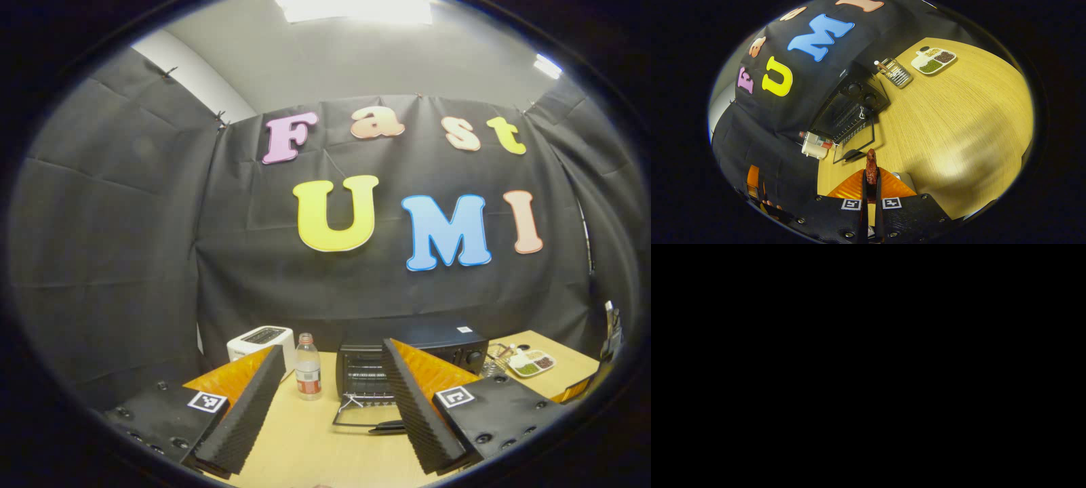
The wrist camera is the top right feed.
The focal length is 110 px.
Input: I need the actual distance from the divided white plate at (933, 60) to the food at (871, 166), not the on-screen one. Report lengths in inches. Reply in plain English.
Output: The divided white plate at (933, 60) and the food at (871, 166) are 15.0 in apart.
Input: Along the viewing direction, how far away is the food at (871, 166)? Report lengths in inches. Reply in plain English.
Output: The camera sees the food at (871, 166) at a depth of 4.4 in.
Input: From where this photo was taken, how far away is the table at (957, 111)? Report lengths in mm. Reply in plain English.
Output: The table at (957, 111) appears at a camera distance of 172 mm.
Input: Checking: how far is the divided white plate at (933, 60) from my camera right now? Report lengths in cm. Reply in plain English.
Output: The divided white plate at (933, 60) has a depth from the camera of 25.3 cm.
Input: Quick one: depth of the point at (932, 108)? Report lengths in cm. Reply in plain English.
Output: The distance between the lens and the point at (932, 108) is 22.9 cm.
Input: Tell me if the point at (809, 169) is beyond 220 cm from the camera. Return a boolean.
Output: false
